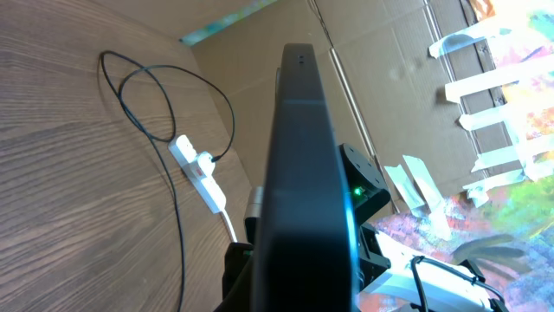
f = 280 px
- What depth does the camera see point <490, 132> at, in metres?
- 0.884 metres.
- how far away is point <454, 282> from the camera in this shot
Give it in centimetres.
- 34.8 centimetres.
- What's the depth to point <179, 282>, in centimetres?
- 49.3 centimetres.
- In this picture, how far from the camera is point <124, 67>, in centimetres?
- 57.9 centimetres.
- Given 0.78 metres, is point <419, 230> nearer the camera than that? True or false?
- False.
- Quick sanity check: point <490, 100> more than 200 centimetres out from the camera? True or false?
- False.
